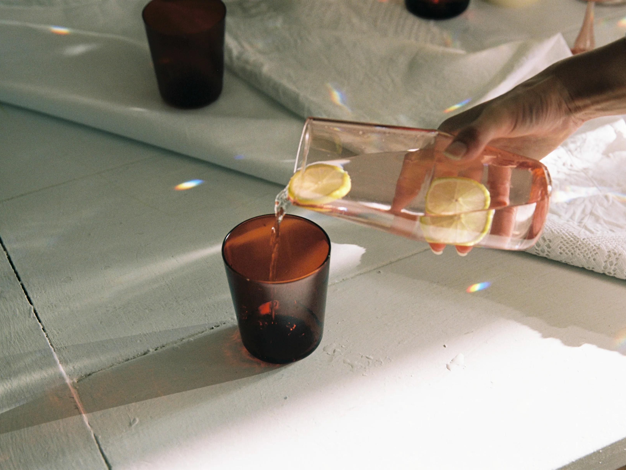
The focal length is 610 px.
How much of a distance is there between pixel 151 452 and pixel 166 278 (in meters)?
0.20

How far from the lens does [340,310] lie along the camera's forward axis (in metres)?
0.61

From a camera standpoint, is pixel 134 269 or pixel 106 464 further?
pixel 134 269

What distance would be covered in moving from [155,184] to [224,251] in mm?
298

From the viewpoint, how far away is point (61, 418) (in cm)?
53

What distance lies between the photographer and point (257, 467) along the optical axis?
0.49m

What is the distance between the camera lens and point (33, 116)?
2.89 ft

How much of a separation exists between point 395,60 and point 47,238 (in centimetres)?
53

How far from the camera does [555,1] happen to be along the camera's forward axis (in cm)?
103

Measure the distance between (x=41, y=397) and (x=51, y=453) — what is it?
2.4 inches

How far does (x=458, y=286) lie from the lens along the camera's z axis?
0.63 metres

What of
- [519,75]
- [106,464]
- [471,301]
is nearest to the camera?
[106,464]

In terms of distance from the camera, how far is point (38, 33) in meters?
0.98

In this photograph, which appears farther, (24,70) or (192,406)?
(24,70)

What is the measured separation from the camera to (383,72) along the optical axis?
34.3 inches

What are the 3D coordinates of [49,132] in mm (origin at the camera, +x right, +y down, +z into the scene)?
(-365, -142, 850)

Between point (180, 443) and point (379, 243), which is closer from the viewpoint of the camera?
point (180, 443)

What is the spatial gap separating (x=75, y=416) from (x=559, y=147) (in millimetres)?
635

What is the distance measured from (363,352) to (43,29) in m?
0.77

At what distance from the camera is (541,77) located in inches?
26.0

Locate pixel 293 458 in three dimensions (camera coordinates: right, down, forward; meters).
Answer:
(-0.02, 0.18, 0.49)

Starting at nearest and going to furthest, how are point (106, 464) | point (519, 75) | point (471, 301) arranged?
point (106, 464) < point (471, 301) < point (519, 75)

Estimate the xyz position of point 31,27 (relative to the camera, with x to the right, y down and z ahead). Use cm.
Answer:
(-45, -33, 98)
